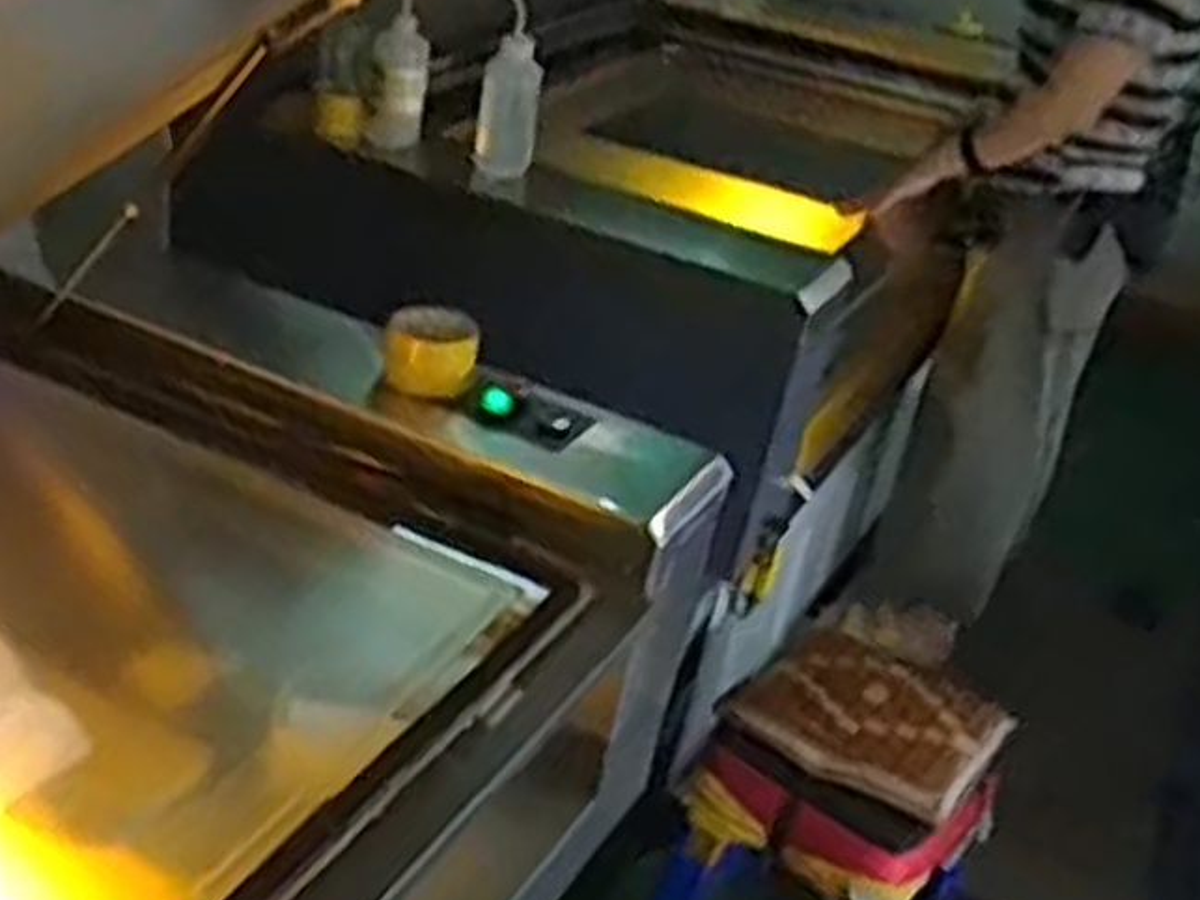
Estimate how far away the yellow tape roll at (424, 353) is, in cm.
142.2
